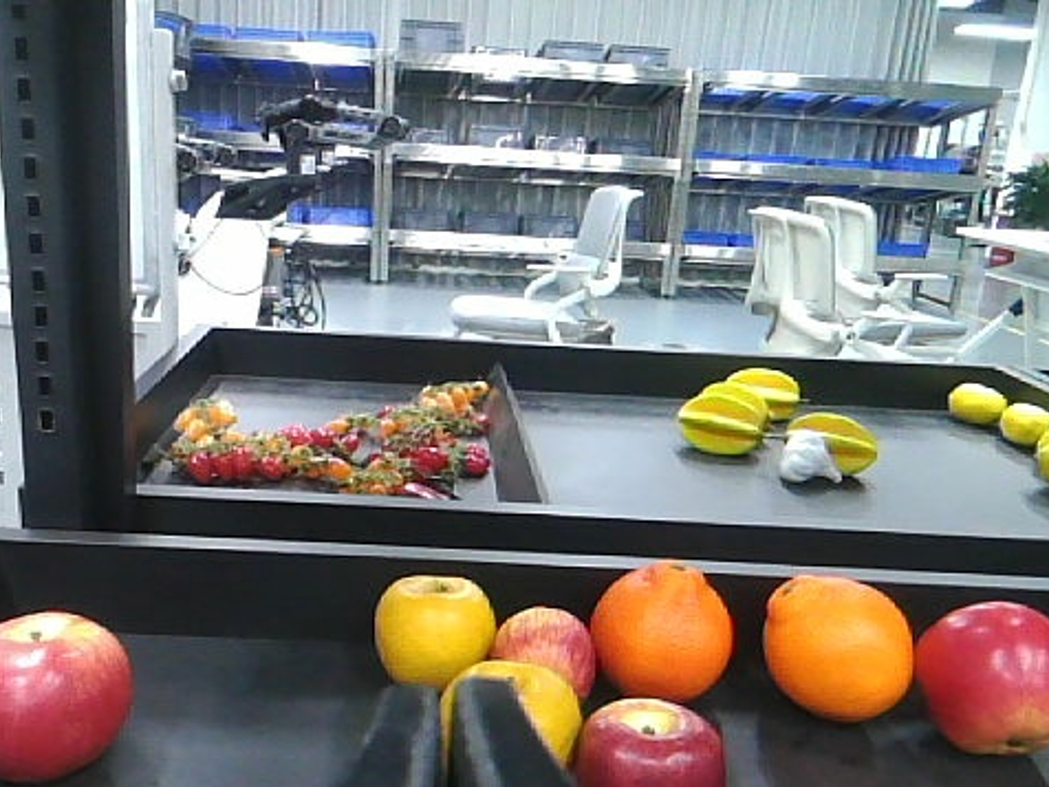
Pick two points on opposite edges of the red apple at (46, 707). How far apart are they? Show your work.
Real size ≈ 8.8 cm
Opposite edges: (16, 617), (68, 772)
Apparent size = sqrt((68 - 16)^2 + (772 - 617)^2) = 163 px
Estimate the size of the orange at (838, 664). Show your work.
Real size ≈ 9.0 cm
Opposite edges: (838, 578), (838, 719)
Apparent size = 719 - 578 = 141 px
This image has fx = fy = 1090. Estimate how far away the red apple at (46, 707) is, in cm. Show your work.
Distance = focal length * real size / apparent size = 1090 * 8.8 / 163 = 58.8 cm
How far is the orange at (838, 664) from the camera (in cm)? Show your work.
Distance = focal length * real size / apparent size = 1090 * 9.0 / 141 = 69.6 cm
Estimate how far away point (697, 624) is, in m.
0.700
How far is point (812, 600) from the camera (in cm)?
70.4
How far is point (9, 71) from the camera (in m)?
0.701
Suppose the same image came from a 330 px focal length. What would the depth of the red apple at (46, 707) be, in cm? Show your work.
Distance = focal length * real size / apparent size = 330 * 8.8 / 163 = 17.8 cm
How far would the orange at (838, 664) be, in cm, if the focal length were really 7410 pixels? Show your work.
Distance = focal length * real size / apparent size = 7410 * 9.0 / 141 = 473.0 cm
